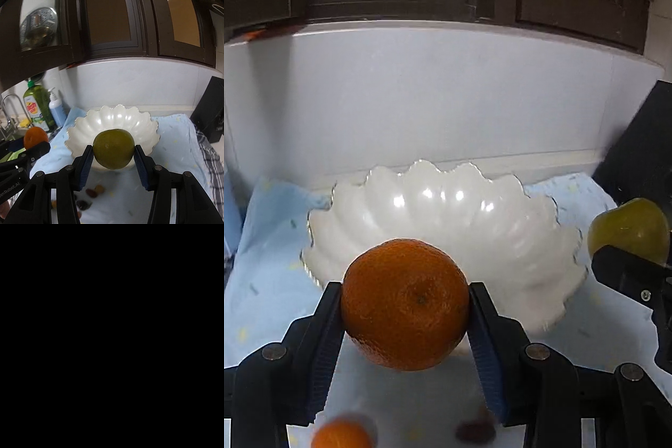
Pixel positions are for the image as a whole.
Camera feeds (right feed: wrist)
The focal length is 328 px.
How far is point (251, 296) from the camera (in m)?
0.319
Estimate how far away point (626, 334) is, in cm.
27.3
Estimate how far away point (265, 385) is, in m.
0.059
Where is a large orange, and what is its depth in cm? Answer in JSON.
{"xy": [405, 302], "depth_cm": 9.5}
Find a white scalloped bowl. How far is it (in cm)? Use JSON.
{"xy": [446, 211], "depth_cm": 42.7}
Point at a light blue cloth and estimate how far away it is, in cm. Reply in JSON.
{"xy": [270, 297], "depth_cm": 32.2}
